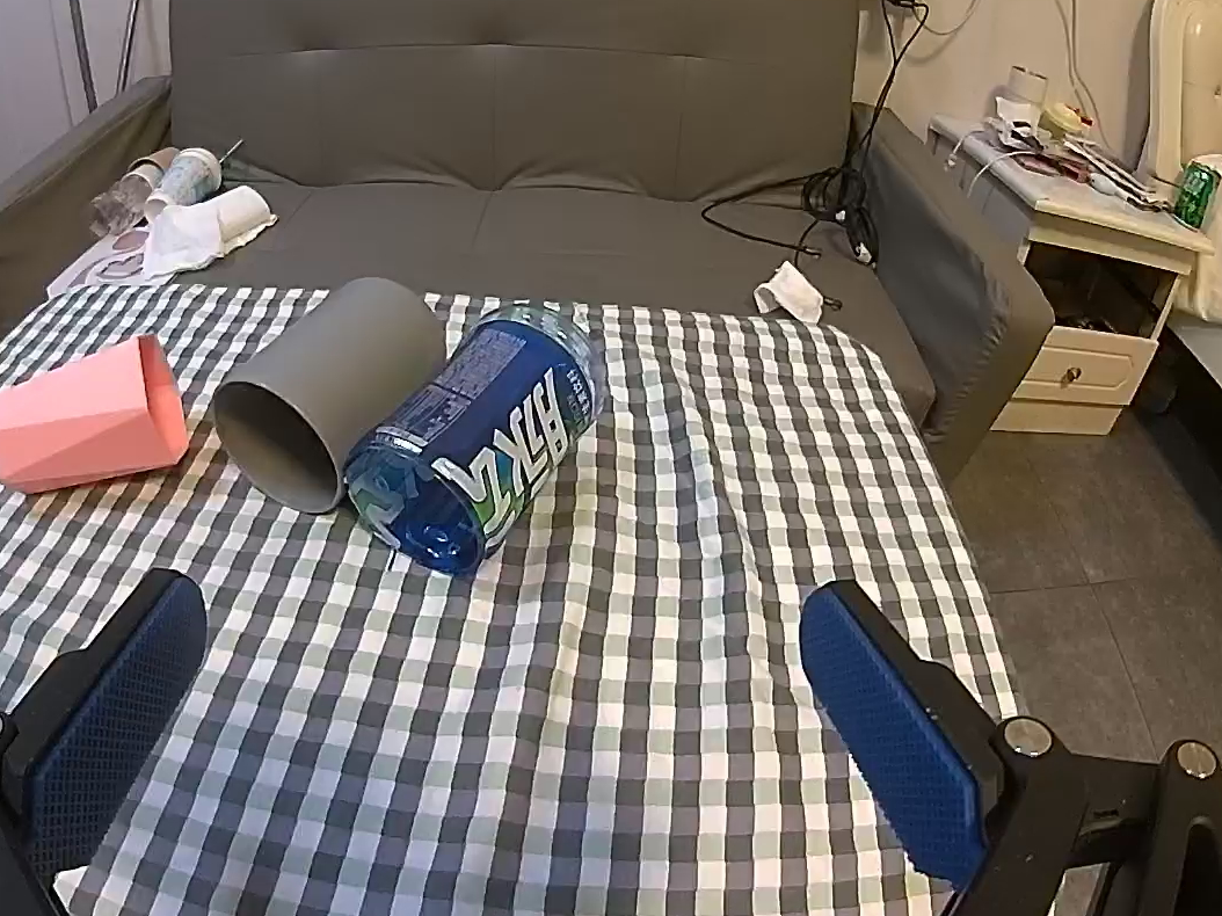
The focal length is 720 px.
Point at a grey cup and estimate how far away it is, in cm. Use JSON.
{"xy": [322, 385], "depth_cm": 27.8}
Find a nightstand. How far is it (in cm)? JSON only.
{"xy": [1102, 249], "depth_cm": 82.3}
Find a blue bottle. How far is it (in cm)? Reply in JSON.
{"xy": [464, 453], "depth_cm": 24.8}
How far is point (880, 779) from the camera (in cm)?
7.3
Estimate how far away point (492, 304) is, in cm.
44.3
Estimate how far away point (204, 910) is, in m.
0.161
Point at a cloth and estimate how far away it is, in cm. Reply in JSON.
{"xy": [542, 820], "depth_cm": 19.7}
